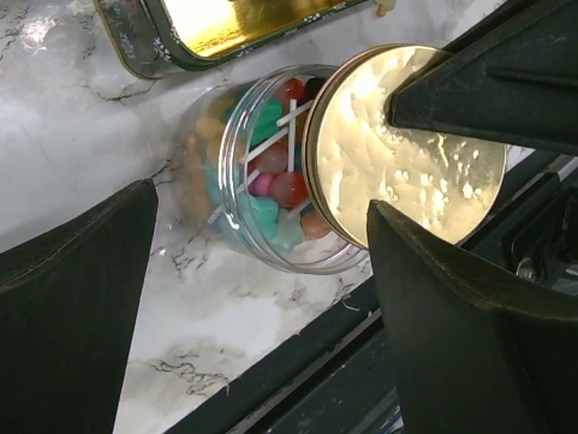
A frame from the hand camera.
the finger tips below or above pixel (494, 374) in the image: above
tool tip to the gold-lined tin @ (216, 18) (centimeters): 10.9
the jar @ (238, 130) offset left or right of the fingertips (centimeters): 0.8 to the left
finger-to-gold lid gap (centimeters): 7.7
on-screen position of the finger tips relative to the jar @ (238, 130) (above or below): below
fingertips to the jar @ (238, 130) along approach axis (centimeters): 3.5
